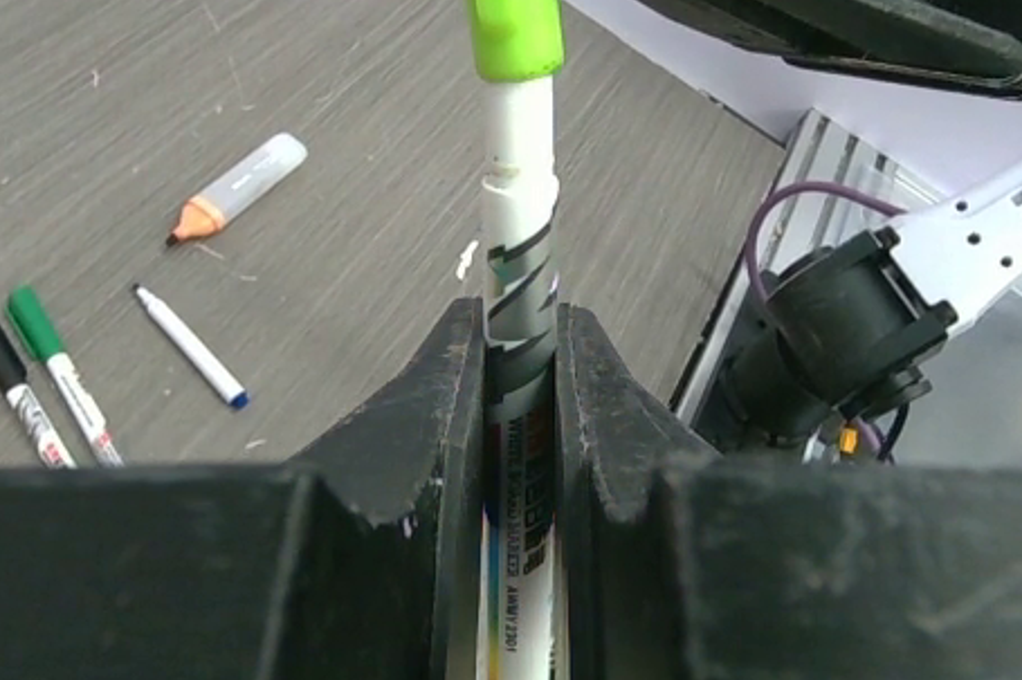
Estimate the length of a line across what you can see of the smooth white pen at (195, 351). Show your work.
True size ≈ 8.6 cm
Opposite edges: (137, 285), (244, 406)
Size in pixels = √((244 − 137)² + (406 − 285)²) = 162 px
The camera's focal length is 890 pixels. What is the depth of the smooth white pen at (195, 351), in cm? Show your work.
Distance from the camera = focal length × true size / size in pixels = 890 × 8.6 / 162 = 47.2 cm
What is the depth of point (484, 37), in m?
0.105
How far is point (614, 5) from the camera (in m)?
0.750
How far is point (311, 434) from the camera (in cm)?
44.7
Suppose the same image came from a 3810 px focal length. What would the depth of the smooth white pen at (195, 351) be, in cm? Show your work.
Distance from the camera = focal length × true size / size in pixels = 3810 × 8.6 / 162 = 202.3 cm
